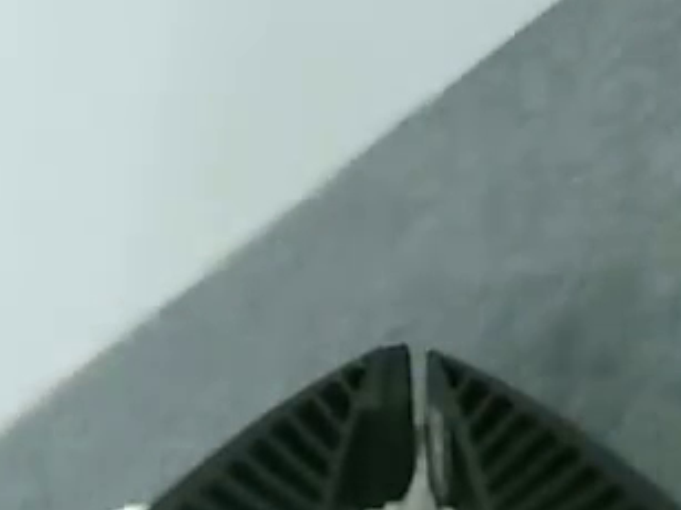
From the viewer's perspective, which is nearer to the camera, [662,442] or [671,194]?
[662,442]

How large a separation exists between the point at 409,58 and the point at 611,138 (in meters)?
0.109

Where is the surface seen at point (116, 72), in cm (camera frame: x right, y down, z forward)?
(-8.9, -7.4, 41.4)

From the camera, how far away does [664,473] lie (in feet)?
1.180

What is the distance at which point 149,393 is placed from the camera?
1.528 ft

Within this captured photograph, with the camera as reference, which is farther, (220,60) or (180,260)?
(180,260)

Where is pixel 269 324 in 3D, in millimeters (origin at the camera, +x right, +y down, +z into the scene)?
(-32, 31, 465)

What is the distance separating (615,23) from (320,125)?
161 mm

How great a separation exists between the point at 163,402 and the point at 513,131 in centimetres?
20.4

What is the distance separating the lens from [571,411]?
15.25 inches

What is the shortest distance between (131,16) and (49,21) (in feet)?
0.103

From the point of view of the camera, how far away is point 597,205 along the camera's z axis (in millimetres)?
437

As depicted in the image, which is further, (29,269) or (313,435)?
(29,269)

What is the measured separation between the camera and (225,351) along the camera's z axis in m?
0.465

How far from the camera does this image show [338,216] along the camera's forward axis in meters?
0.488

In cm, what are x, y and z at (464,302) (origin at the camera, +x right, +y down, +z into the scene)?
(5.4, 2.1, 43.4)

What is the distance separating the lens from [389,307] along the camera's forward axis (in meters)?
0.447

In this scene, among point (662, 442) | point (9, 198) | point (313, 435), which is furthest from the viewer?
point (9, 198)

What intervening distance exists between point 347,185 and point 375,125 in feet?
0.117

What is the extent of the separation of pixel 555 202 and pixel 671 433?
123mm

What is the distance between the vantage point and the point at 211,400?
452 mm

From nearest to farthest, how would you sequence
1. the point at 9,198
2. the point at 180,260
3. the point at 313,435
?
the point at 313,435, the point at 9,198, the point at 180,260

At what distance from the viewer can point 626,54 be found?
48.4 cm
